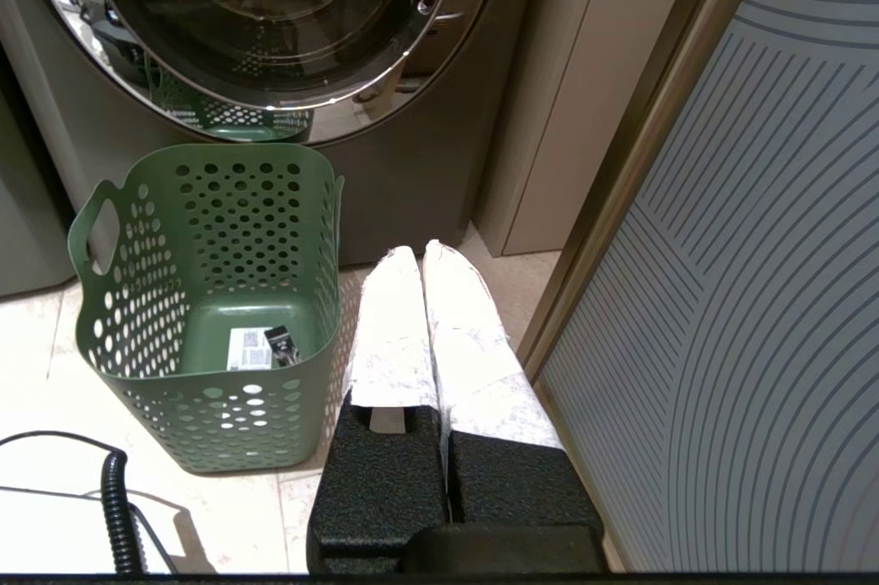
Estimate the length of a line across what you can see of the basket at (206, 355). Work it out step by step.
True span ≈ 44.6 cm
Edge pixels: (206, 144), (206, 472)
Span in pixels = 472 - 144 = 328 px
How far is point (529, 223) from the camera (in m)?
1.014
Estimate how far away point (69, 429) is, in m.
0.783
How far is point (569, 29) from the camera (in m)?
0.744
